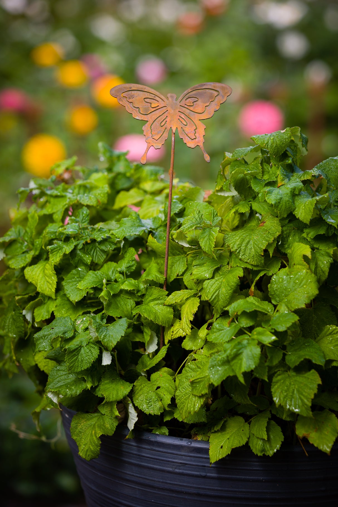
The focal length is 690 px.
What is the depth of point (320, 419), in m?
0.719
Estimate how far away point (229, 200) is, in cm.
83.9
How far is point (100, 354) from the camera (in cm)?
78.9
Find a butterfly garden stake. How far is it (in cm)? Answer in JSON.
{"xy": [171, 119], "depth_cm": 79.9}
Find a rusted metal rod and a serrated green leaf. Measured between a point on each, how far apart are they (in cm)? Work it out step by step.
Rusted metal rod: pixel (168, 224), depth ≈ 79.5 cm
Serrated green leaf: pixel (187, 394), depth ≈ 74.6 cm
Offset across the image ≈ 18.6 cm
Depth offset = 79.5 − 74.6 = 4.9 cm
Total distance = √(offset across the image² + depth offset²) = √(18.6² + 4.9²) = 19.2 cm
